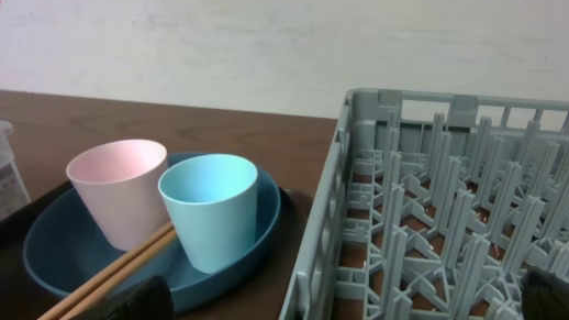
If the light-blue cup at pixel (209,184) and the pink cup at pixel (102,184) were packed into a tray keeping their left-to-right order from the photo, which end would the pink cup at pixel (102,184) go in, right or left?
left
If someone looked at this image through the back of the sheet, on which side of the light-blue cup at pixel (209,184) would they see the pink cup at pixel (102,184), left or right?
right
Which half of the photo should I crop off to remove the part of the dark-blue plate at pixel (68,251), left or right?
left
